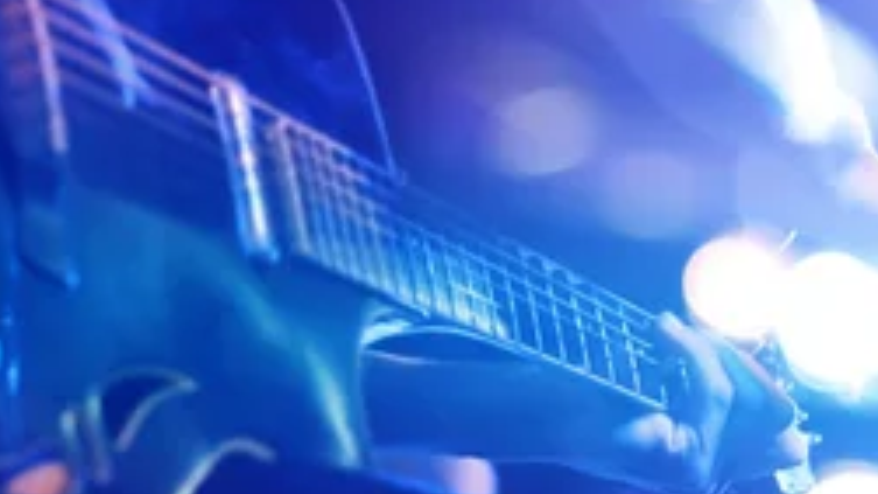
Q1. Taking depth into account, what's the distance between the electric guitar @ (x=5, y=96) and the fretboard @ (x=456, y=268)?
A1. 0.23 m

